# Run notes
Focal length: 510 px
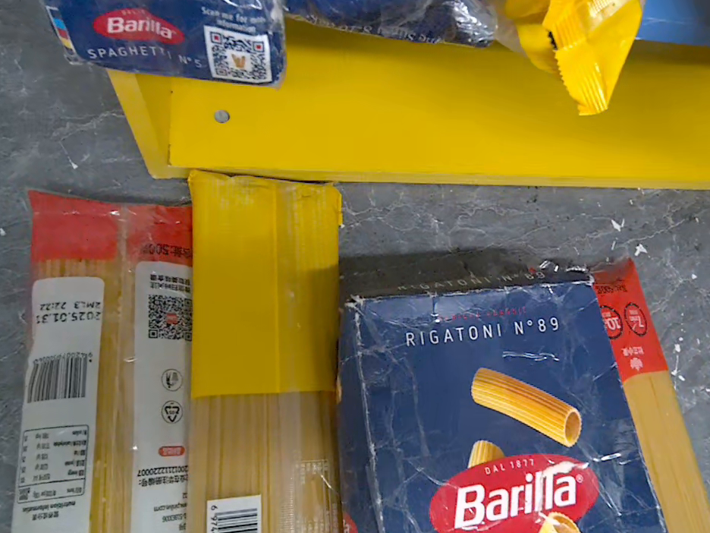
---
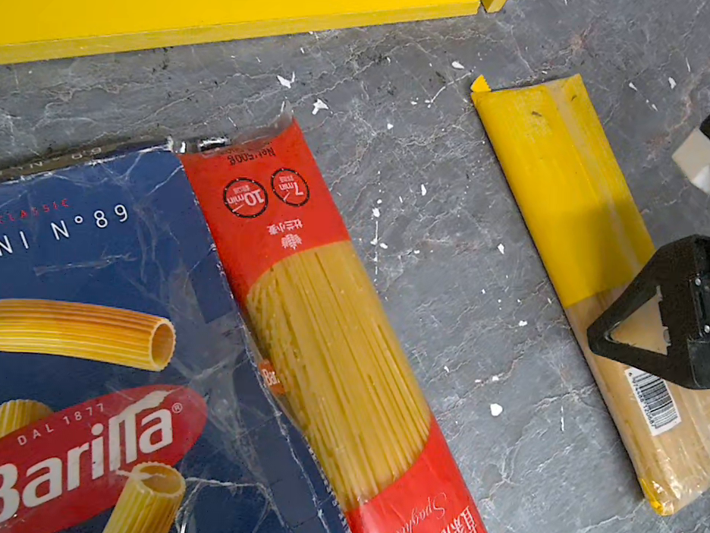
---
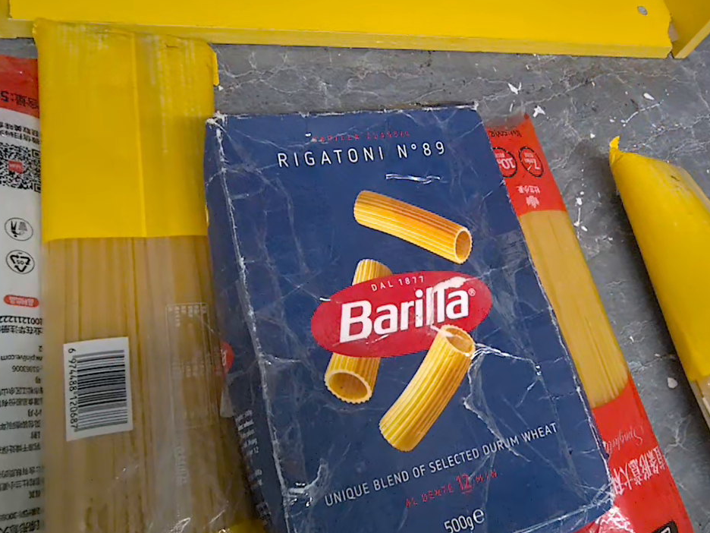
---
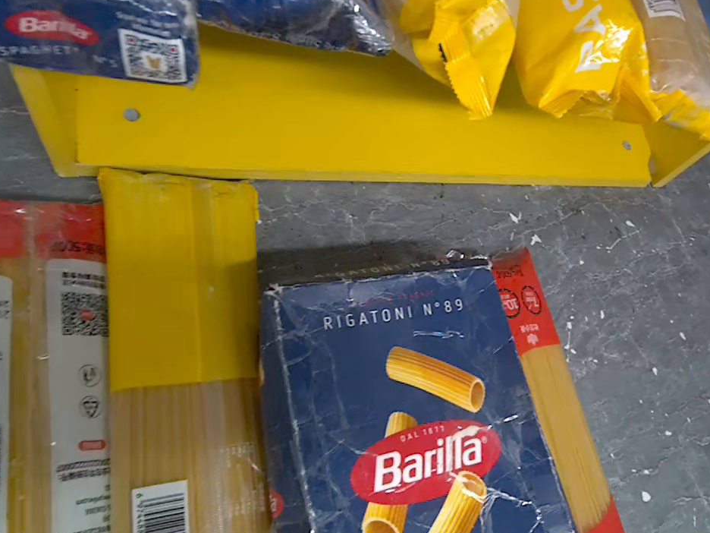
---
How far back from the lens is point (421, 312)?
11.5 inches

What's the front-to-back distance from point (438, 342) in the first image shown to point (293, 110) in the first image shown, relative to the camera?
4.1 inches

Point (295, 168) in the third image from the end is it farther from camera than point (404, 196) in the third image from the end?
No

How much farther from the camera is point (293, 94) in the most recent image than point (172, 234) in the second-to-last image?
5.3 inches

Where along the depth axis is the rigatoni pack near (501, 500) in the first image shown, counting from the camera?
9.0 inches

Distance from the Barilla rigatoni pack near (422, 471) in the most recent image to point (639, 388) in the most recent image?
9.2 inches

